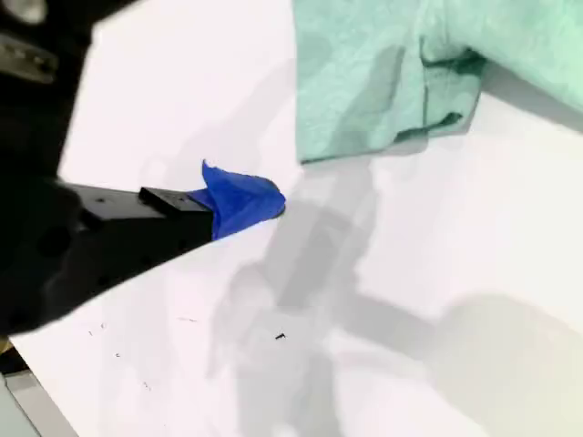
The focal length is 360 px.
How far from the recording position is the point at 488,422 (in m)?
0.107

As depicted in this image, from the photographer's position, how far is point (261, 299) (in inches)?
6.00

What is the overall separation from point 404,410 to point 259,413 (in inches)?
2.60

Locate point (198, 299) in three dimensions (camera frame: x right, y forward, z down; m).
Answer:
(-0.046, 0.170, 0.036)

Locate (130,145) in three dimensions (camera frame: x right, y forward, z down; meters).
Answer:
(-0.086, 0.188, -0.041)

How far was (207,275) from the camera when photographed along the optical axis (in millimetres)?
166

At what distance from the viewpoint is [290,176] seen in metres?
0.143

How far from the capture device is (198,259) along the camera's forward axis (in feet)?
0.550

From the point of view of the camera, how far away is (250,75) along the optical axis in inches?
5.87

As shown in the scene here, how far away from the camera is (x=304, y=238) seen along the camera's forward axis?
0.141 meters

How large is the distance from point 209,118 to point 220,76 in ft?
0.062

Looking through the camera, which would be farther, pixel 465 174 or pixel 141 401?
pixel 141 401

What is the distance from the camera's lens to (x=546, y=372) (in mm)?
99

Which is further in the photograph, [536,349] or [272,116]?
[272,116]

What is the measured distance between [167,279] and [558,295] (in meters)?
0.159

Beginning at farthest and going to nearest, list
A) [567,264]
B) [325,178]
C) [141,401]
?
[141,401] > [325,178] > [567,264]

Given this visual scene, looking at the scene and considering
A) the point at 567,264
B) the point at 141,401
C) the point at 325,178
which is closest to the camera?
the point at 567,264

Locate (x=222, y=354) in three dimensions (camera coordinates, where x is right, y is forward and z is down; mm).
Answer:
(-33, 165, 61)

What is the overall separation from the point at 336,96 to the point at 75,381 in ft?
0.764

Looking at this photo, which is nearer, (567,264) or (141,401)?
(567,264)

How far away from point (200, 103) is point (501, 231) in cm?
13.2

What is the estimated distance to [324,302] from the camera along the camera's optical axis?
13.8 cm

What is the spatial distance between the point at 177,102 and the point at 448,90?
121 millimetres
